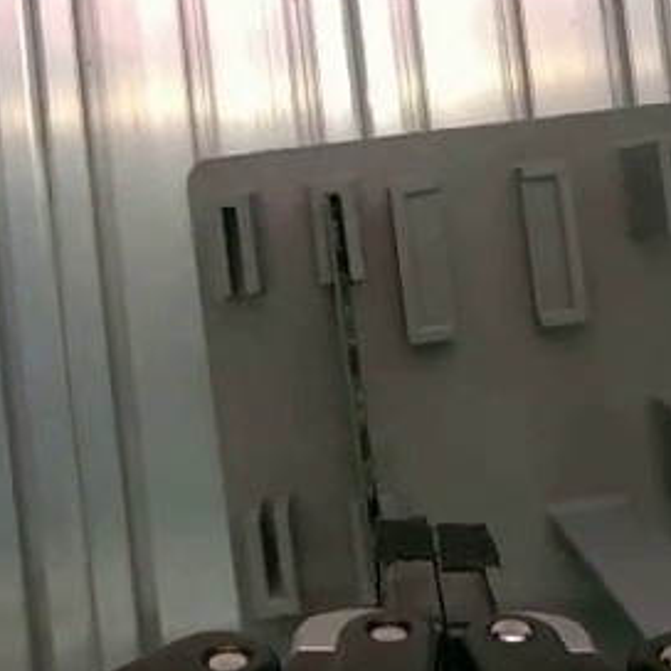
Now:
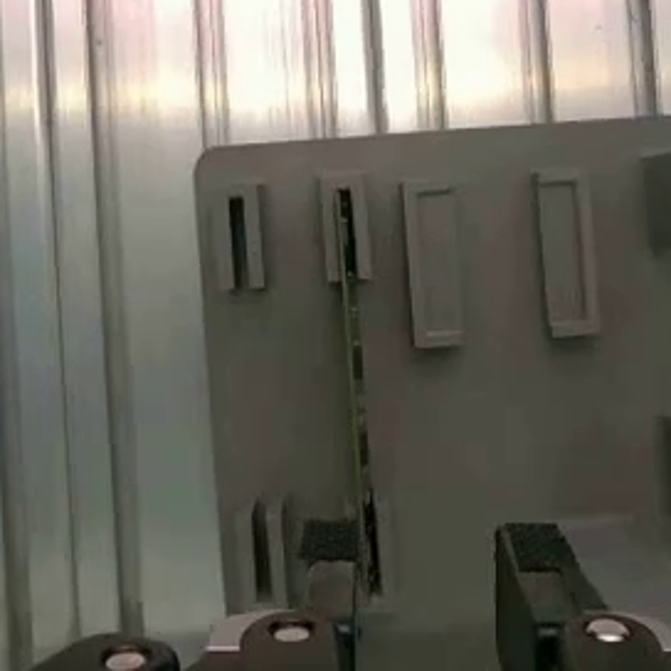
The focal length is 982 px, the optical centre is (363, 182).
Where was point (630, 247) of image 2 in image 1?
[614, 236]
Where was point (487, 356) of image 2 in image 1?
[480, 348]
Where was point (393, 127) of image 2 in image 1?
[378, 130]
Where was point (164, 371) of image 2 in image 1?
[167, 378]
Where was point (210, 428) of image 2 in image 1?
[215, 431]
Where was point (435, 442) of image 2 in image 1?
[434, 435]
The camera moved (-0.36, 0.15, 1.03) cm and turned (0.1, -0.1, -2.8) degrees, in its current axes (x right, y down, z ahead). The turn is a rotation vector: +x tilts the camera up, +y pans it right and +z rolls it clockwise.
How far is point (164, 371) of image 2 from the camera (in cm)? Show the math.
In image 1: (167, 378)
Lens distortion: small
Without the rotation = (167, 378) rotated by (-0.1, 0.1, 2.8) degrees = (159, 370)
Disparity in x = 159 − 164 = -5 px, too small to triangulate
Depth by eye ≈ 34.9 cm
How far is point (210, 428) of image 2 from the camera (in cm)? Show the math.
In image 1: (215, 431)
Lens distortion: small
Without the rotation = (215, 431) rotated by (-0.1, 0.1, 2.8) degrees = (205, 425)
Disparity in x = 205 − 210 = -5 px, too small to triangulate
Depth by eye ≈ 34.8 cm
